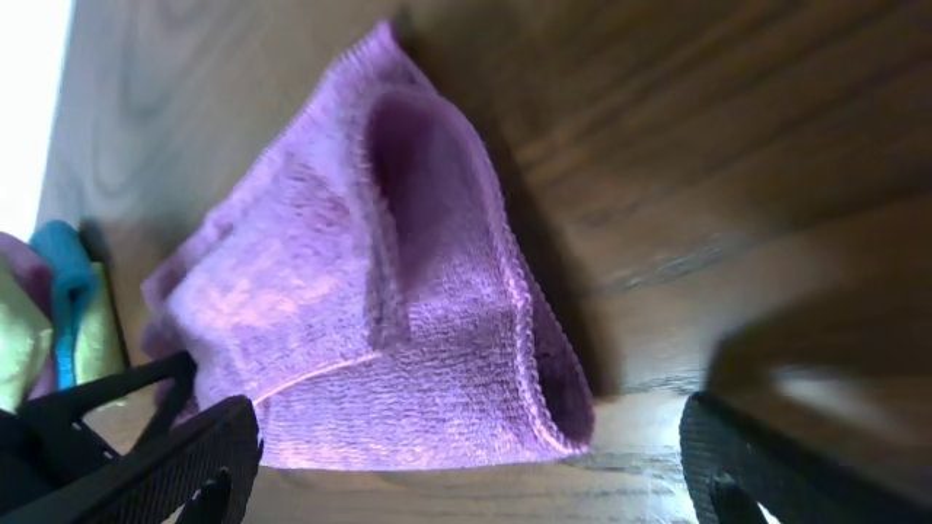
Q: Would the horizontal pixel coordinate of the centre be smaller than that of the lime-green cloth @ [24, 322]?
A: no
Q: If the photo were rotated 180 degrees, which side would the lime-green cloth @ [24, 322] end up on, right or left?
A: right
